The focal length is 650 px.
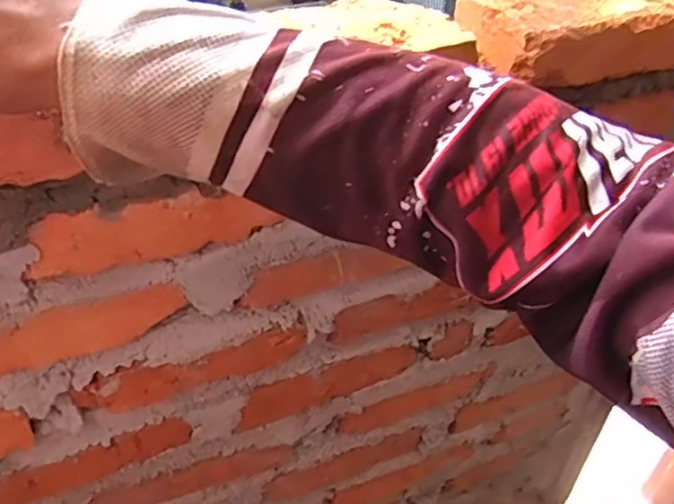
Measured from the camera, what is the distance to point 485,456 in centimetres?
87.8

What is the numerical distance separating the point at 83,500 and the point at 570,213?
50.3 centimetres

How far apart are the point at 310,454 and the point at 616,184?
19.56 inches

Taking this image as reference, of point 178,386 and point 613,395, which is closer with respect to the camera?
point 613,395

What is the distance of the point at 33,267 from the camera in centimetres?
41.0

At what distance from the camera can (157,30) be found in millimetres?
249

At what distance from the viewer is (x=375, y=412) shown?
26.61 inches

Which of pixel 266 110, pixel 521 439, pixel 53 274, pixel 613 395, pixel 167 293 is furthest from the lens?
pixel 521 439

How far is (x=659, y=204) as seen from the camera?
0.258 metres

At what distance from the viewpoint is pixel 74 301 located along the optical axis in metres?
0.444

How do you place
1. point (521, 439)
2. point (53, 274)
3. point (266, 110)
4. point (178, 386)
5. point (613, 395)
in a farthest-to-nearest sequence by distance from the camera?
point (521, 439) > point (178, 386) > point (53, 274) > point (613, 395) > point (266, 110)

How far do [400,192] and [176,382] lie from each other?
319 millimetres

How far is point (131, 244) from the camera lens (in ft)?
1.397

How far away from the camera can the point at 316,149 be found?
26.7cm

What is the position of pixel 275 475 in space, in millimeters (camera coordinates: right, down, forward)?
(-64, 234, 678)

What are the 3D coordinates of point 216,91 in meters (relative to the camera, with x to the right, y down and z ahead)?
(-0.047, -0.063, 0.252)

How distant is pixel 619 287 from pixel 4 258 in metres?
0.345

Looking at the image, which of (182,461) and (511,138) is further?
(182,461)

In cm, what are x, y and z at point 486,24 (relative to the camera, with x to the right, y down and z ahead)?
(11.8, -18.0, 50.6)

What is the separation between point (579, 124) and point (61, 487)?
1.611 feet

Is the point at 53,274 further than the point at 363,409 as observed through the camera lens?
No

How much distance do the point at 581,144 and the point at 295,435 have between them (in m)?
0.458

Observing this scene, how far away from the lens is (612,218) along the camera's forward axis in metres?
0.264
